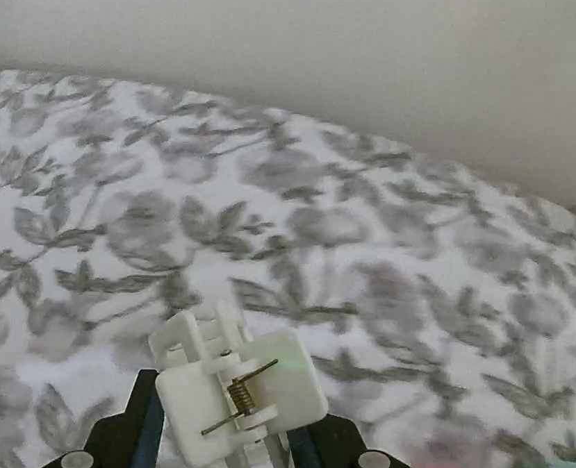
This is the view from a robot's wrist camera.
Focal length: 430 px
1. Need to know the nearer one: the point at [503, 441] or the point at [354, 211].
point at [503, 441]
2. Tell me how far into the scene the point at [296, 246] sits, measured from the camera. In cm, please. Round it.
35
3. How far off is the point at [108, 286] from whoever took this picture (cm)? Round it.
30
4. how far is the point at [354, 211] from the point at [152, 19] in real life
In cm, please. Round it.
32
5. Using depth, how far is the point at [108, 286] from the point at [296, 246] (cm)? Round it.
15
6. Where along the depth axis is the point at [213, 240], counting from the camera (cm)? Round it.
34
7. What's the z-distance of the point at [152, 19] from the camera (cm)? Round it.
43
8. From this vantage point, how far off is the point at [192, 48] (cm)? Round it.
45
